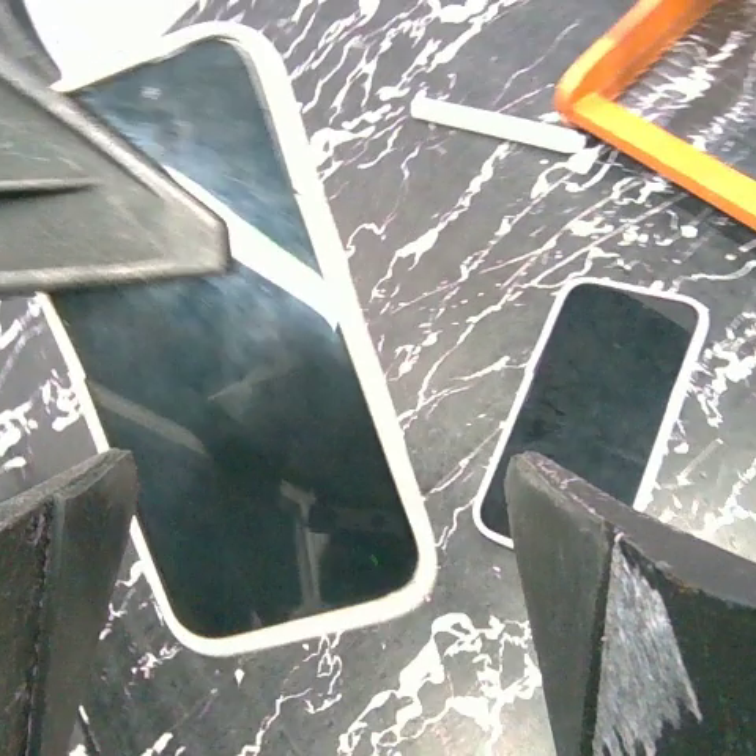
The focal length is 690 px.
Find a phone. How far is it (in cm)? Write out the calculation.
Pixel: (615, 358)
Opposite edges: (518, 392), (663, 447)
Span in the image = sqrt((663 - 518)^2 + (447 - 392)^2) = 155 px
True span: about 7.6 cm
Distance from the camera = focal length * true span / span in the image = 690 * 7.6 / 155 = 33.8 cm
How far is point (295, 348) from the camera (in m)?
0.166
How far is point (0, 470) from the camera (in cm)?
50.5
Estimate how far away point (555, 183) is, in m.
0.413
